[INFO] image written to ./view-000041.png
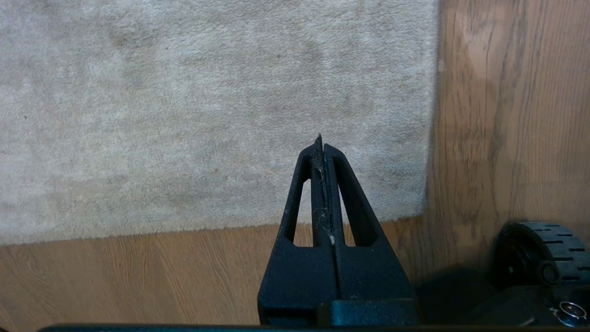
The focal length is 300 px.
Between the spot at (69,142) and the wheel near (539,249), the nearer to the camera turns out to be the wheel near (539,249).
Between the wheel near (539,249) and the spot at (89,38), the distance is 72.6 centimeters.
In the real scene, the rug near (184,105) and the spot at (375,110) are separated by 29.2 centimeters, point to point.
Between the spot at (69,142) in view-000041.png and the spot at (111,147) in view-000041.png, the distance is 7.6 centimeters.
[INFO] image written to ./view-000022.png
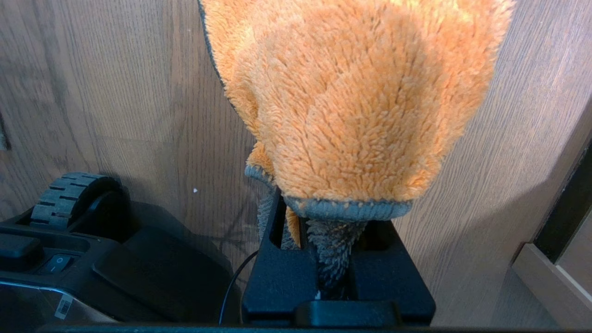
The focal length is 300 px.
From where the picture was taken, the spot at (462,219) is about 50.7 centimeters away.
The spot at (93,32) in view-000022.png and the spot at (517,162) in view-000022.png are 65.2 centimeters apart.
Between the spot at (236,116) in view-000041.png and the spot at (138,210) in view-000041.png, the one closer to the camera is the spot at (236,116) in view-000041.png.
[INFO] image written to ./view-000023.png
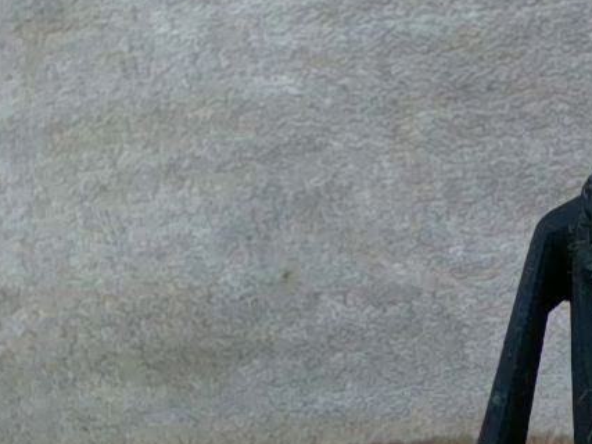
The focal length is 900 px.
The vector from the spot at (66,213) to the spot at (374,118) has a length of 18.5 centimeters.
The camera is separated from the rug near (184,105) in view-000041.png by 45.8 centimeters.
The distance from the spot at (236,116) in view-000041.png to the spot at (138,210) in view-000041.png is 26.0 centimeters.
